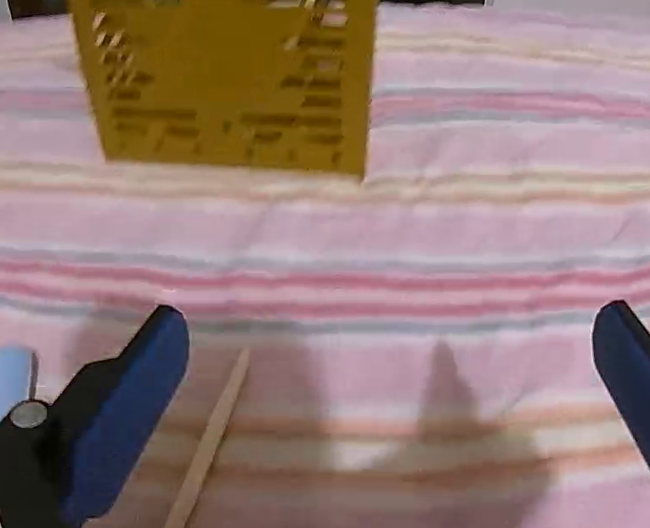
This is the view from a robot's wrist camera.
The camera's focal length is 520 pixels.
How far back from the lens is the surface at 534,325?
202 mm

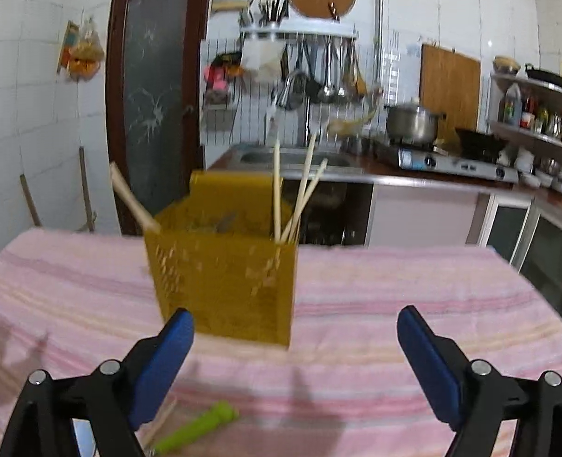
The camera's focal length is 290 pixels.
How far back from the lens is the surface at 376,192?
1030 mm

